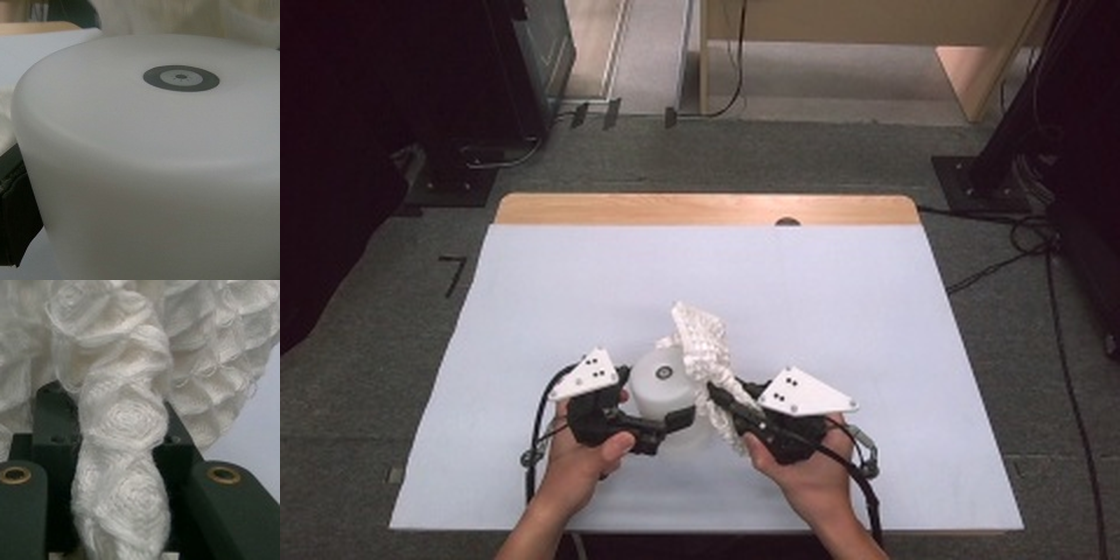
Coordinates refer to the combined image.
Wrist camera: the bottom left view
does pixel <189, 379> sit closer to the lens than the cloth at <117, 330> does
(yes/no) No.
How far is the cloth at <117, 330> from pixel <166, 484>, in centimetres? Approximately 3.3 cm.
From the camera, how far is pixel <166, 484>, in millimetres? It's 82 mm away.
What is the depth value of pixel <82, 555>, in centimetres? Looks like 7.9 cm.
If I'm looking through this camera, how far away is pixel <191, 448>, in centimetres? 8.1 cm, roughly.
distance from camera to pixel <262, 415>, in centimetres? That's 31.5 cm.
